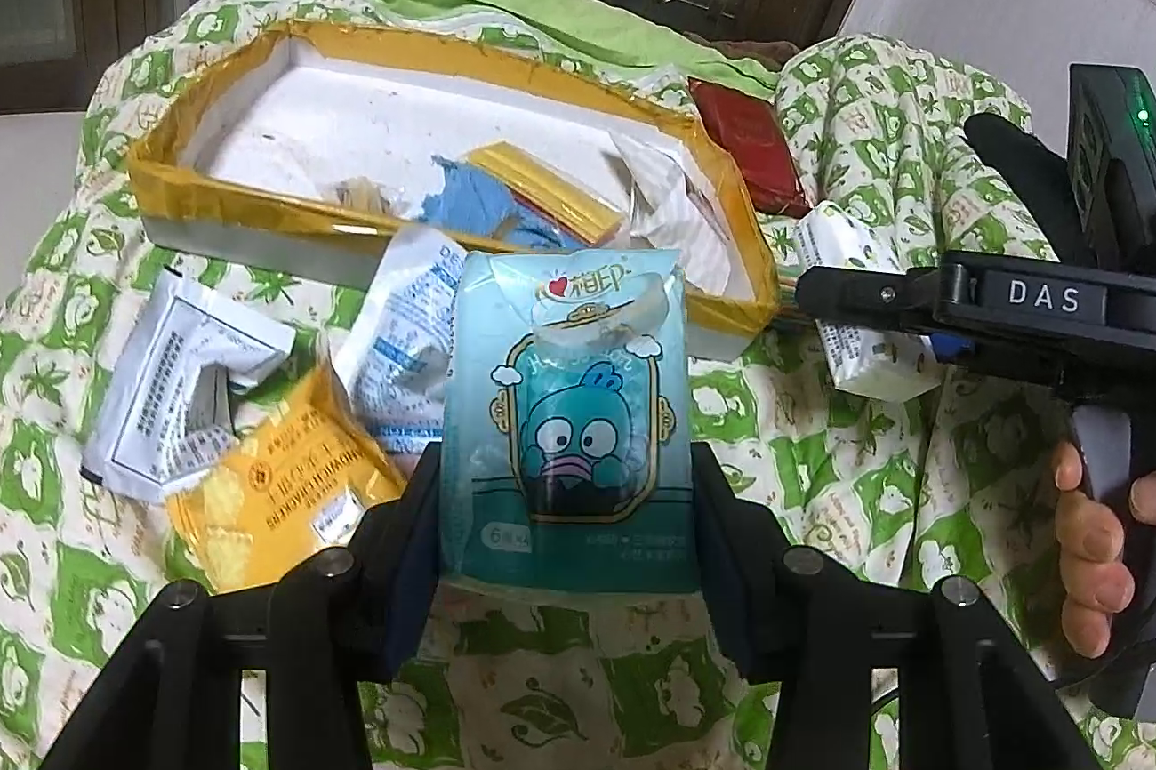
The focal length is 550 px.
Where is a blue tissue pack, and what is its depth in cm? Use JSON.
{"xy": [568, 394], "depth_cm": 10.0}
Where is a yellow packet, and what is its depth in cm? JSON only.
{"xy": [292, 490], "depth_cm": 12.1}
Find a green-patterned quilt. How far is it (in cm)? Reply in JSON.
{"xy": [538, 739], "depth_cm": 12.5}
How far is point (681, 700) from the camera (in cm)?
14.7
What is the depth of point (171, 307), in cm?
16.1
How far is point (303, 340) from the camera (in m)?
0.193
